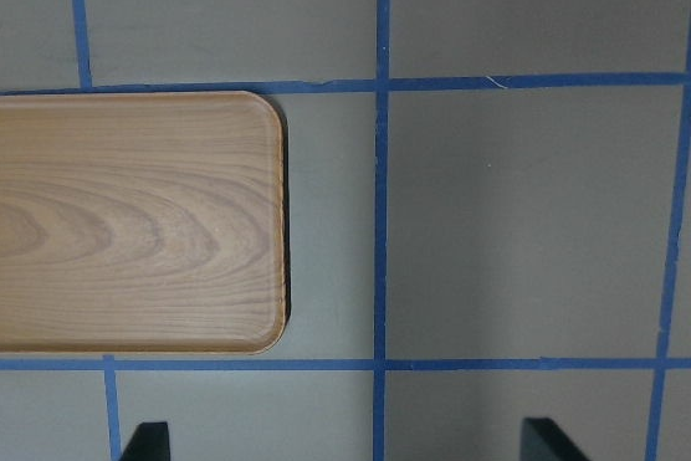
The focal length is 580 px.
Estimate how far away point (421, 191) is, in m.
0.482
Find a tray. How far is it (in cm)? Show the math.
Location: (112, 220)
Endpoints: (98, 94), (103, 350)
Size in pixels = √((103 - 98)² + (350 - 94)²) = 256 px
True size ≈ 22.5 cm
Distance = focal length · true size / size in pixels = 580 · 22.5 / 256 = 51.0 cm
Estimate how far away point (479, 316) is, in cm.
50.0
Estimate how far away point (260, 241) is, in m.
0.494
